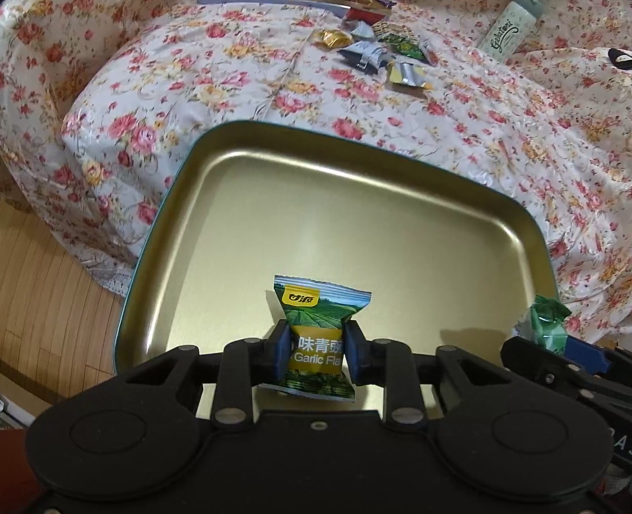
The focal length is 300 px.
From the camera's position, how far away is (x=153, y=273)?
16.8 centimetres

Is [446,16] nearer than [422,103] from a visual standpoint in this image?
No

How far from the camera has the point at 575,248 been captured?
26.1 cm

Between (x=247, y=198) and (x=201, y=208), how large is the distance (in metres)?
0.04

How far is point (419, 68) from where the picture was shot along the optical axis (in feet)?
0.95

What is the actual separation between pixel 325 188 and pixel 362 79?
15.3cm

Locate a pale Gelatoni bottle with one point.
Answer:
[506,28]

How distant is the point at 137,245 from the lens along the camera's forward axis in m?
0.26

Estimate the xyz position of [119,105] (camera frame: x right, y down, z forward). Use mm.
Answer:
(-188, -143, 214)

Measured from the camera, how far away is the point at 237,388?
71 millimetres

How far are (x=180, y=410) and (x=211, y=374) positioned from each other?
36mm

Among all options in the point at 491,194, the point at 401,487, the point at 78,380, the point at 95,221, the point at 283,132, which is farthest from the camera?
the point at 78,380

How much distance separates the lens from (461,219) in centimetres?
25.0

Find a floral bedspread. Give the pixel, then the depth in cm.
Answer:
[438, 136], 26.6 cm

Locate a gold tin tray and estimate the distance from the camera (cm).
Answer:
(357,220), 22.7 cm

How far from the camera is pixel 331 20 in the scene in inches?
13.20

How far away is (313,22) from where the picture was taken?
330 millimetres

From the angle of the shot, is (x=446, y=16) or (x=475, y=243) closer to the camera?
(x=475, y=243)

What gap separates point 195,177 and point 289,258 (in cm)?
9.3

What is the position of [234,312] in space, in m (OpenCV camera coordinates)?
(-0.052, 0.035, 0.183)
